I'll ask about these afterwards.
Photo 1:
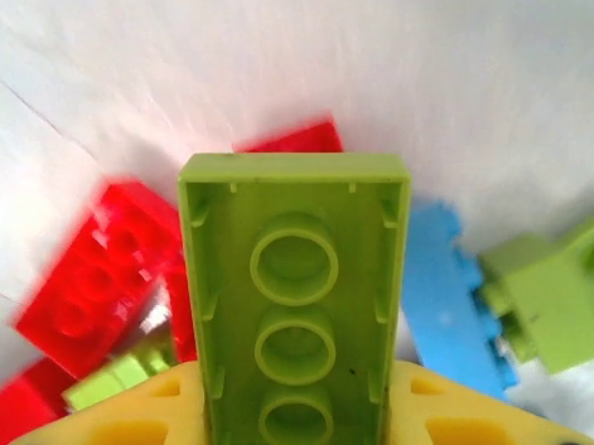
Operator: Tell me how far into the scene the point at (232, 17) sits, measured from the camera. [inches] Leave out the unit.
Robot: 6.6
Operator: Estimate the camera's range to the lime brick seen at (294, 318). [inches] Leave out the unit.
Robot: 3.0
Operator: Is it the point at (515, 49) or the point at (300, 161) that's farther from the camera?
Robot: point at (515, 49)
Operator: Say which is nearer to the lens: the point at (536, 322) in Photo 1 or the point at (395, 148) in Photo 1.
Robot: point at (536, 322) in Photo 1
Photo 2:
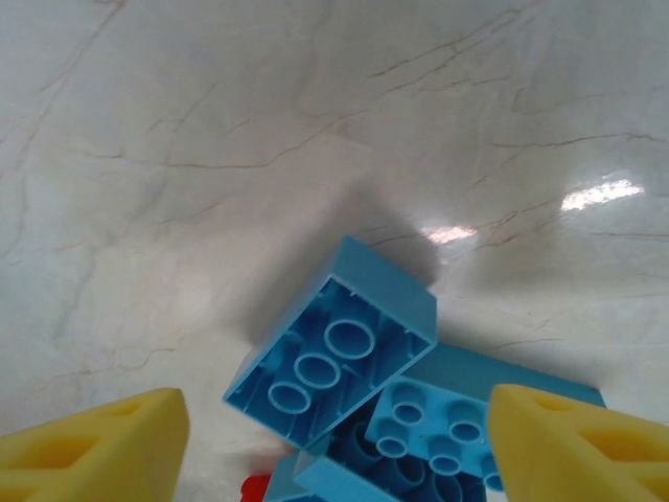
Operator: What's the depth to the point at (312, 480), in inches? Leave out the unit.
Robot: 4.9
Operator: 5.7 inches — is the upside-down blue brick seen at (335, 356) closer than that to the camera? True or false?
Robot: True
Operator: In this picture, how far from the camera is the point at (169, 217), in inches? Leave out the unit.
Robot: 5.0
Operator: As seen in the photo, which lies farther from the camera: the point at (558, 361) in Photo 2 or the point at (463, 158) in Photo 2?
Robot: point at (558, 361) in Photo 2
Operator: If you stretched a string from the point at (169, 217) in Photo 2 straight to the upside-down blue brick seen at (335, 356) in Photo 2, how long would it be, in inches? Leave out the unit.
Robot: 2.6
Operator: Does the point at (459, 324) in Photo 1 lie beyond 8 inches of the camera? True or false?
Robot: False
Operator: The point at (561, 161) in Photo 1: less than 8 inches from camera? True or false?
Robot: True
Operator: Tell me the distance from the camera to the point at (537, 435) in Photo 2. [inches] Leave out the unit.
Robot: 2.8
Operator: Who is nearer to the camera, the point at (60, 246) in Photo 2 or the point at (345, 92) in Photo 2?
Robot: point at (345, 92) in Photo 2
